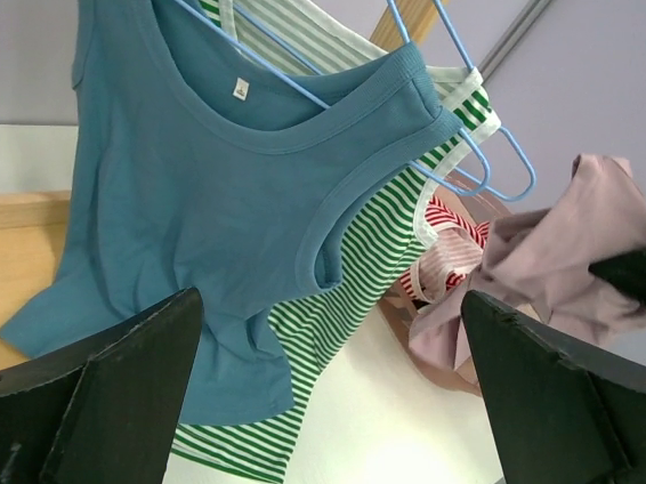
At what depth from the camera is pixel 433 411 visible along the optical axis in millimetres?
650

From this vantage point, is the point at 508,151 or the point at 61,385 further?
the point at 508,151

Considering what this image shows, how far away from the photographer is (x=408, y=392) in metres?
0.652

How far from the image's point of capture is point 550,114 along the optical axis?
2.906 feet

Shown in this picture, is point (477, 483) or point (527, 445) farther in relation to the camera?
point (477, 483)

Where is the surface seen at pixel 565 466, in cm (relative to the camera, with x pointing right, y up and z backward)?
(4.5, -4.2, -8.1)

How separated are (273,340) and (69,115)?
0.458 m

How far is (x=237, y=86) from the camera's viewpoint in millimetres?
360

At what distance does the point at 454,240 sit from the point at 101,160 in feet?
1.723

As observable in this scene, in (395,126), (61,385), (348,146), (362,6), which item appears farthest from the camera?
(362,6)

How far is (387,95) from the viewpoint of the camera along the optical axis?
0.292m

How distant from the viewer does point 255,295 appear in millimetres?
440

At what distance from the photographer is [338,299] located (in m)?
0.513

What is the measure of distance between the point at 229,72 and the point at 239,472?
0.417 meters

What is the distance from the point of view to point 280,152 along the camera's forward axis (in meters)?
0.361

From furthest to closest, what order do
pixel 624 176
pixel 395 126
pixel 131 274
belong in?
pixel 131 274 → pixel 624 176 → pixel 395 126

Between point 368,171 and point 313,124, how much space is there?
54 millimetres

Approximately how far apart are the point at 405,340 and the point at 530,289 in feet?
0.807

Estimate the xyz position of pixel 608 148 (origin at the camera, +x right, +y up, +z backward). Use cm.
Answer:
(53.6, 17.5, -80.4)

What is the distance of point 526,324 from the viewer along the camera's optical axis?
104 mm

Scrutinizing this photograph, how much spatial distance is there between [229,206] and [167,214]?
9.9cm

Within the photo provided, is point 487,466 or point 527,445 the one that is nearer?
point 527,445

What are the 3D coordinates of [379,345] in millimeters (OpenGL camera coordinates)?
(87, -158, -680)
